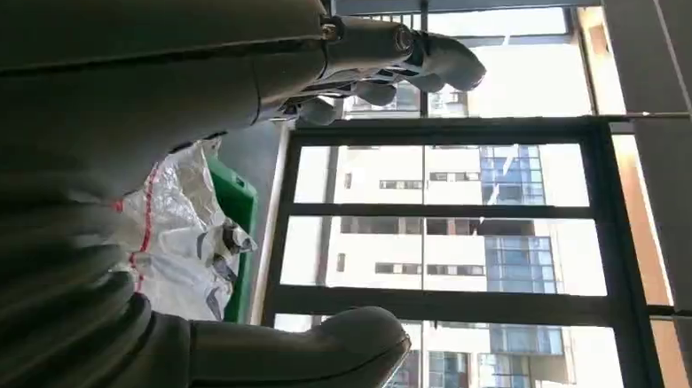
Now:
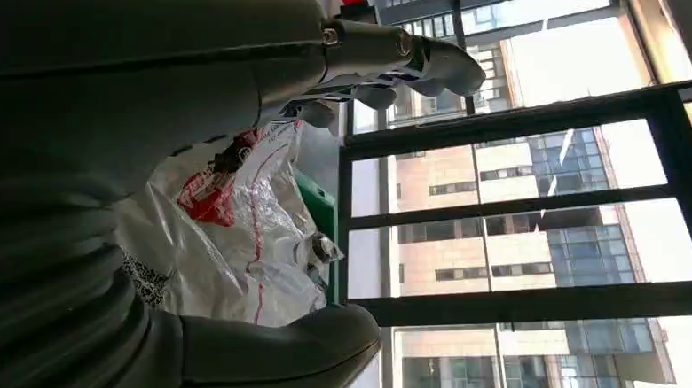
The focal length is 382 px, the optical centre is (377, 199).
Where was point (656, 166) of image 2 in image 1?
[581, 189]
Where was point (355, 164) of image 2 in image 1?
[304, 149]
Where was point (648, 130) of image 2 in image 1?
[579, 155]
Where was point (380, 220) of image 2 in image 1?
[323, 208]
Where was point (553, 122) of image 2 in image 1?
[501, 135]
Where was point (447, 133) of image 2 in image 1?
[403, 130]
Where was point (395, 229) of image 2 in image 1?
[338, 219]
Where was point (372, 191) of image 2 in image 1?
[319, 178]
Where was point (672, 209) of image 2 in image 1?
[590, 231]
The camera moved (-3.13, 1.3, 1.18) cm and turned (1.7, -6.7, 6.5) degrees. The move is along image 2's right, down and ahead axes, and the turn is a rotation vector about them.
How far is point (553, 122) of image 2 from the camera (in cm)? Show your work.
In image 1: (501, 135)
Lens distortion: small
Corrected for the turn = (501, 135) rotated by (-1.7, 6.7, -6.5) degrees = (544, 127)
Disparity in x = 544 - 553 = -9 px, too small to triangulate
Depth ≈ 129.7 cm
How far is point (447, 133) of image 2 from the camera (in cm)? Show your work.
In image 1: (403, 130)
Lens distortion: small
Corrected for the turn = (403, 130) rotated by (-1.7, 6.7, -6.5) degrees = (441, 136)
Disparity in x = 441 - 447 = -6 px, too small to triangulate
Depth ≈ 141.5 cm
